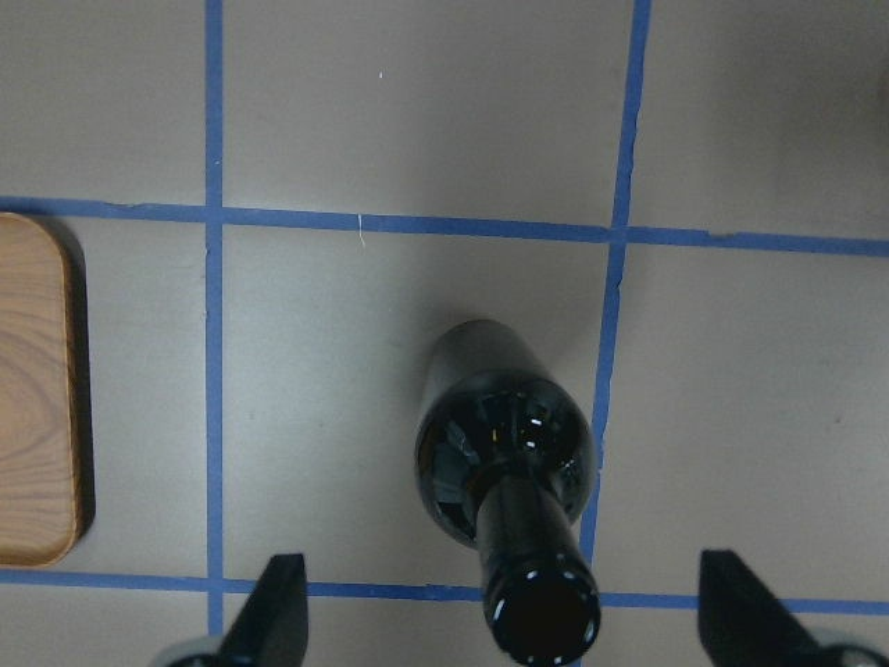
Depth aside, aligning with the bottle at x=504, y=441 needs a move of 0.3 inches to the right and 0.5 inches up.
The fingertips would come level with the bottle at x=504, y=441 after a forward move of 2.7 inches.
